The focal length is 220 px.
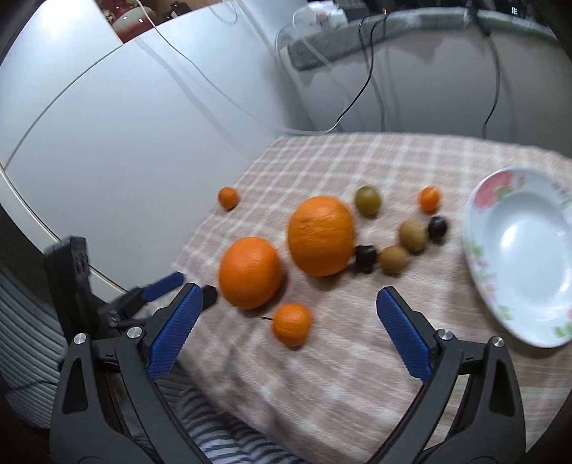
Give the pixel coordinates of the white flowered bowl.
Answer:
[518,264]

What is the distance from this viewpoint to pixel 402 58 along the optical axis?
29.5 cm

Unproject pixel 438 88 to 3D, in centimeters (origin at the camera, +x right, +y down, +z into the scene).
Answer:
(30.0, -27.4, 29.6)

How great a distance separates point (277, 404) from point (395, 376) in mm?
100

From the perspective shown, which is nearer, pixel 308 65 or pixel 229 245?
pixel 229 245

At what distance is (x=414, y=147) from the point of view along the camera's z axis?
26.4 cm

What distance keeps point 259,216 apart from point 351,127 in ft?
1.252

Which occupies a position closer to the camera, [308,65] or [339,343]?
[339,343]

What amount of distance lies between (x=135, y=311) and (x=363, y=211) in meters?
0.265

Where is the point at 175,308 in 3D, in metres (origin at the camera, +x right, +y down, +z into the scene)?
(-0.049, 0.036, 0.082)

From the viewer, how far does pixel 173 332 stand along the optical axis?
2.88 inches

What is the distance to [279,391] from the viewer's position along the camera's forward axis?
0.150m

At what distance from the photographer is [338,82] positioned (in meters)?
0.435

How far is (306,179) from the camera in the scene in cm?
33.4

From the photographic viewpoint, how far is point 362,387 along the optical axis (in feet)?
0.413

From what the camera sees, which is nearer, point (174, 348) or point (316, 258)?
point (174, 348)

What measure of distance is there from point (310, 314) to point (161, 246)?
32.6 cm

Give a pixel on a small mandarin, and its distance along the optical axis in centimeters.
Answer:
[291, 324], 16.2 centimeters

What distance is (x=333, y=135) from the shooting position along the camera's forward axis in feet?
1.262
